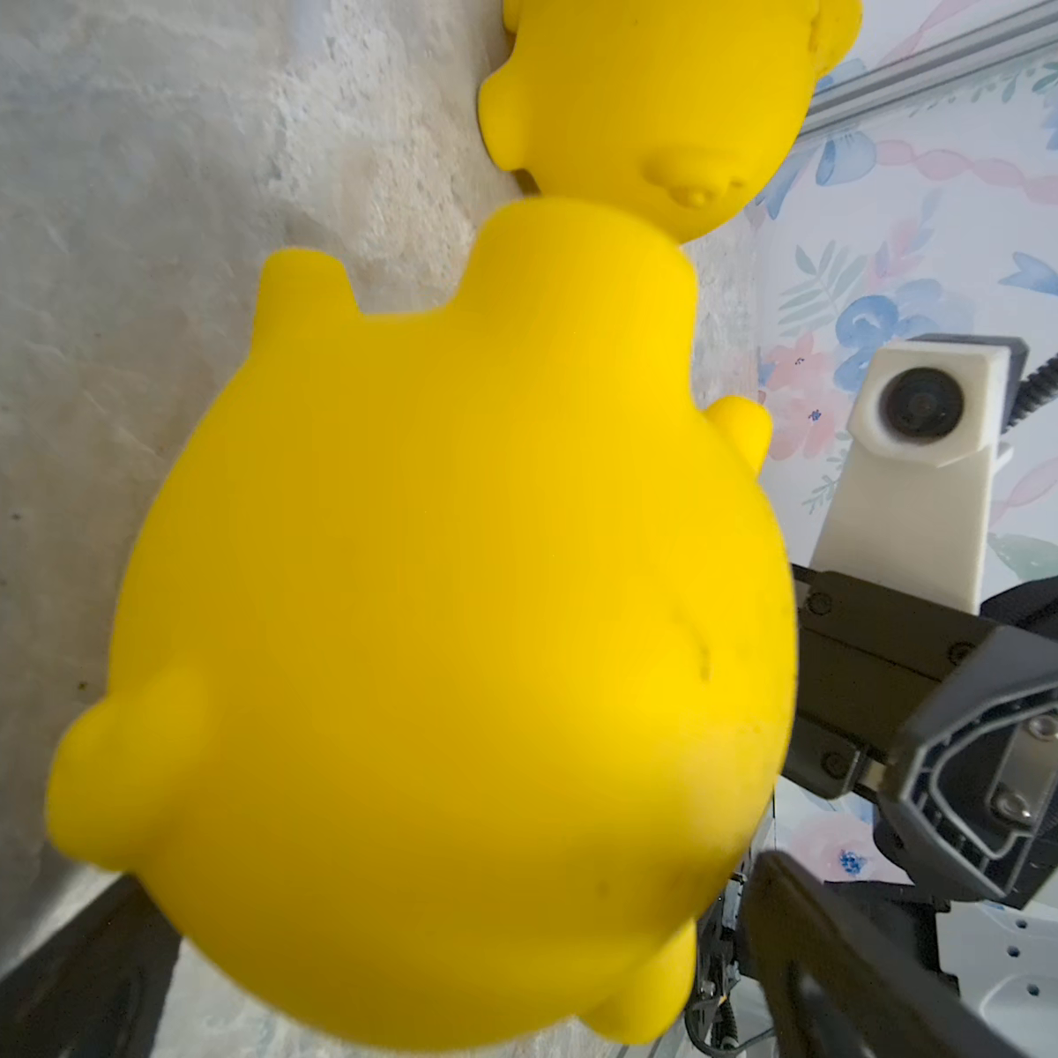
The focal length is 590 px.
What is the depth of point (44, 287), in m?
0.096
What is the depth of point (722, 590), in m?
0.074
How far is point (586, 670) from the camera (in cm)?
6.6
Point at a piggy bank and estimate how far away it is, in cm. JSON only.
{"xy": [649, 100], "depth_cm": 17.5}
